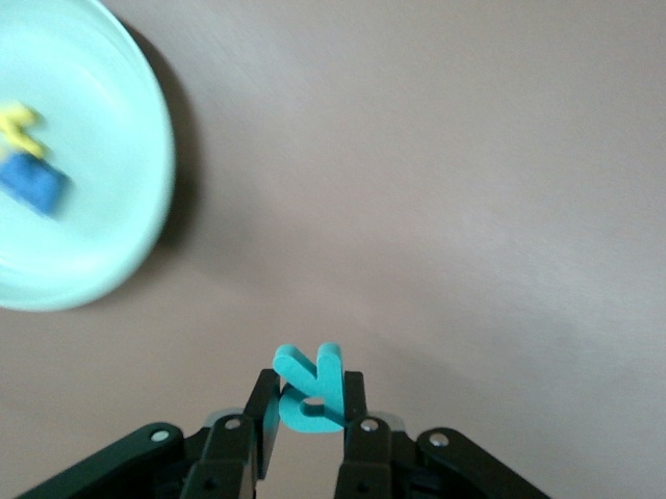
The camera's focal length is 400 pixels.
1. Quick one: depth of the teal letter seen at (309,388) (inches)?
About 5.7 inches.
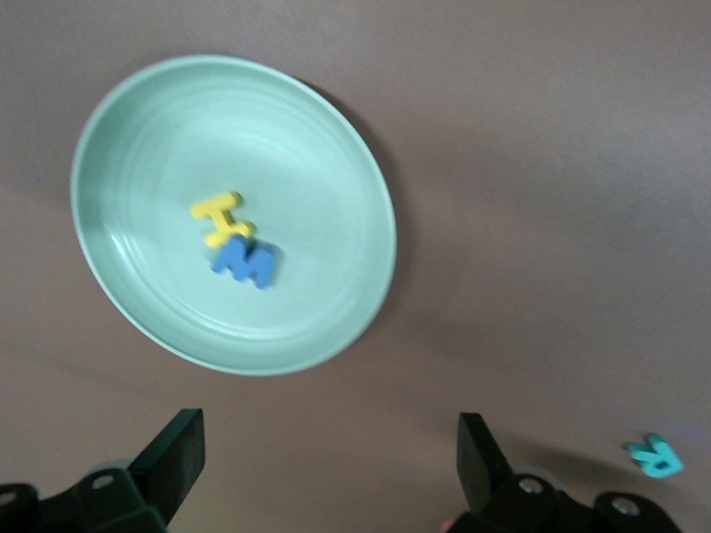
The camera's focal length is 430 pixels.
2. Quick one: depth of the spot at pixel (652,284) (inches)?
About 10.8 inches.
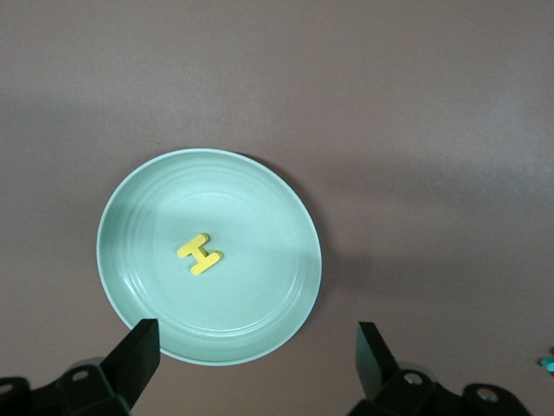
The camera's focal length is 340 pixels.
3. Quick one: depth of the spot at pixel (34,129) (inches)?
About 12.0 inches.
